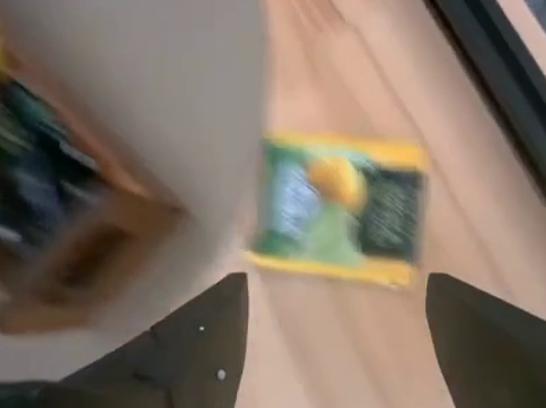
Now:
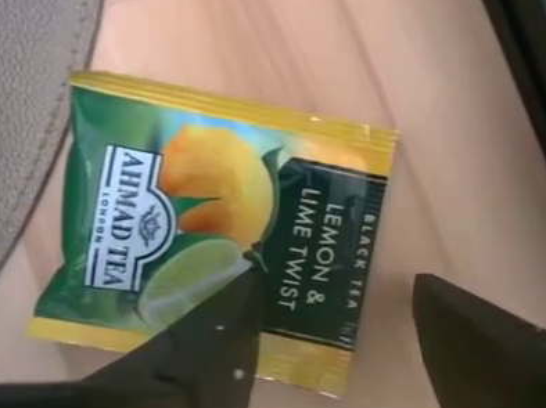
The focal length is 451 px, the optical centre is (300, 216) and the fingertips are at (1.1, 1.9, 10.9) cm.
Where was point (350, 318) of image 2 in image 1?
[411, 249]
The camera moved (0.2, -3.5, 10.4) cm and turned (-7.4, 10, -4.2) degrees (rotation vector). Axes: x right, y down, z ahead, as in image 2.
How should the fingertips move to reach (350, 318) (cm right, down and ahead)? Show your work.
Same point in image 1: (411, 249)
Lens distortion: small
Corrected for the turn = (411, 249) rotated by (7.4, -10, 4.2) degrees = (329, 195)
Parallax in y = 195 - 318 = -123 px
Pixels from centre = 195 - 216 = -21 px
Depth = (focal length · move down - pixels from centre · move ahead) / parallax = (451 · (-3.5) - (-21) · 10.4) / (-123) = (-1578.5 - (-218.4)) / (-123) = -1360.1 / (-123) = 11.1 cm
Right of the camera = (x - centre x) · depth / focal length = (350 - 300) · 11.1 / 451 = 1.2 cm
Down from the camera = (y - centre y) · depth / focal length = (318 - 216) · 11.1 / 451 = 2.5 cm
Offset = (right, down, depth) - fingertips = (1.2, 2.5, 11.1) - (1.1, 1.9, 10.9) = (0.1, 0.6, 0.2) cm
Between the fingers? yes
